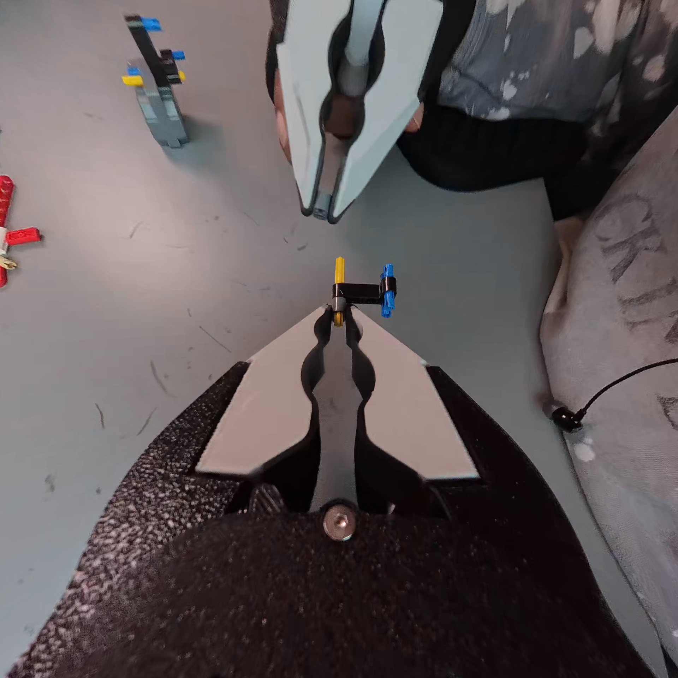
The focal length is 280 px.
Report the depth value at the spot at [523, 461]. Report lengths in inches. About 2.6 in.
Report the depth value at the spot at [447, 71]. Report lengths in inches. About 8.6 in.
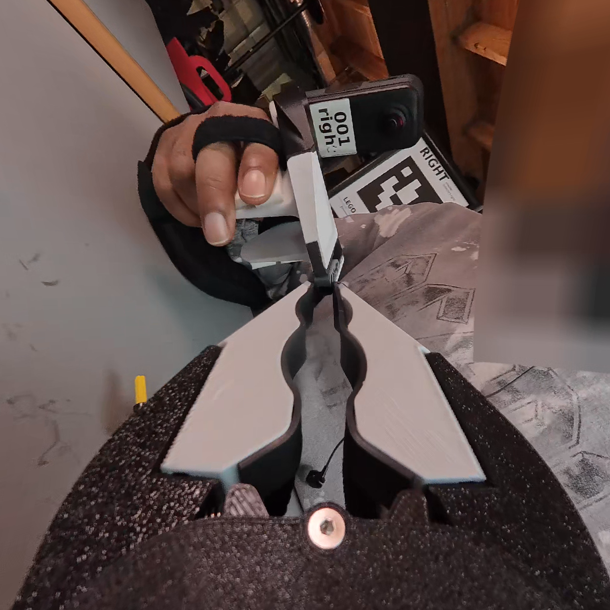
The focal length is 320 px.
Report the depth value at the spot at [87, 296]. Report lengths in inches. About 7.6 in.
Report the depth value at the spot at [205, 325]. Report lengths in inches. About 11.3 in.
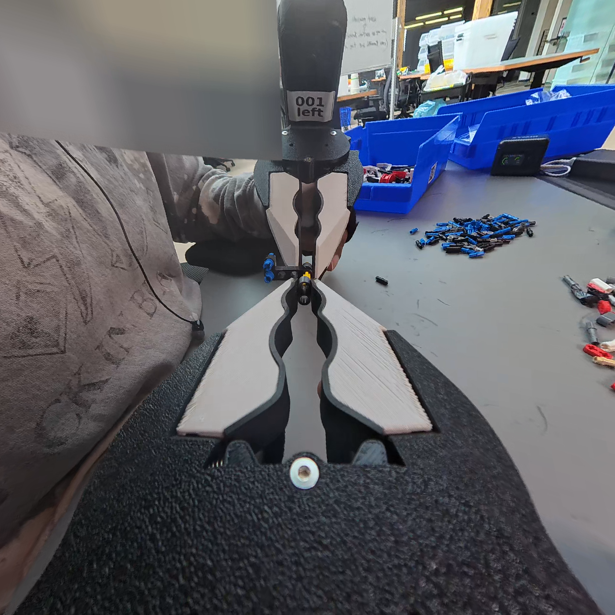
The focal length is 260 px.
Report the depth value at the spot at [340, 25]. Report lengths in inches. About 6.4 in.
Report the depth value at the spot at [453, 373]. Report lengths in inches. About 8.1 in.
